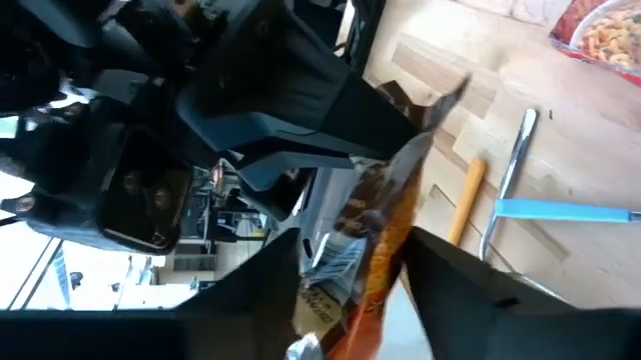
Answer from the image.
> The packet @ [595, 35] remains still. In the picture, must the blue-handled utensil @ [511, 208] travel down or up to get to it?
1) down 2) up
2) up
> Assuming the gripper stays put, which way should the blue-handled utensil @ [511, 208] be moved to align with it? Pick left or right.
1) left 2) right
1) left
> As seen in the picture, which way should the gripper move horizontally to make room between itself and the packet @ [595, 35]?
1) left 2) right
1) left
